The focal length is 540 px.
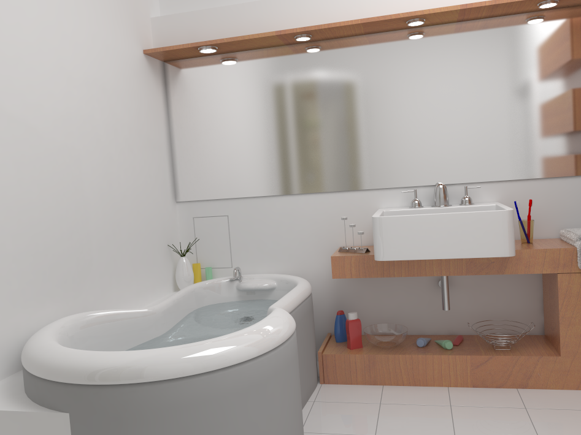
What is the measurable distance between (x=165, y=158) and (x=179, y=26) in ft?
2.60

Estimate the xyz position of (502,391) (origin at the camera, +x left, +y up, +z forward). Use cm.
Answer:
(-106, -87, 274)

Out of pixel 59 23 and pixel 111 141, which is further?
pixel 111 141

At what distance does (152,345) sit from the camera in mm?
2462

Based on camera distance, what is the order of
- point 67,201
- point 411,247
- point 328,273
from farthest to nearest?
point 328,273, point 411,247, point 67,201

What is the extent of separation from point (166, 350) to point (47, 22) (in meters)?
1.56

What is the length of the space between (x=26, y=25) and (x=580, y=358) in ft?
9.64

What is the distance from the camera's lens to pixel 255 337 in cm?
178

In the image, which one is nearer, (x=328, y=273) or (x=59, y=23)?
(x=59, y=23)

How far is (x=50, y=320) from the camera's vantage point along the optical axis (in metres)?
2.24

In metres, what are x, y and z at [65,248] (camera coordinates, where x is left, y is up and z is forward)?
(0.98, -0.14, 2.37)

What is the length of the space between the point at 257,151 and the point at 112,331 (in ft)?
4.71

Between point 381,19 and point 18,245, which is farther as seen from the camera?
point 381,19

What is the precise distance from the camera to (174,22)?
10.6 ft

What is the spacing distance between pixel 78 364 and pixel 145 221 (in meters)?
1.52

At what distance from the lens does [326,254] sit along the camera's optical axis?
10.8 ft

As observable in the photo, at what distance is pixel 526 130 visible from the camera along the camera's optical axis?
2.97 metres

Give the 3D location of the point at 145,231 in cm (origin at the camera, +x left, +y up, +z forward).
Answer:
(82, -8, 306)

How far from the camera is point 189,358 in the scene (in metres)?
1.63

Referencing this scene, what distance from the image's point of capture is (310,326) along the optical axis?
9.47 feet

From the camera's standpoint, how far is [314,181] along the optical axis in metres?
3.26

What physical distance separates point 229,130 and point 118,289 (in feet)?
3.91

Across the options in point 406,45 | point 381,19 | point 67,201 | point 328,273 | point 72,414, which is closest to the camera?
point 72,414
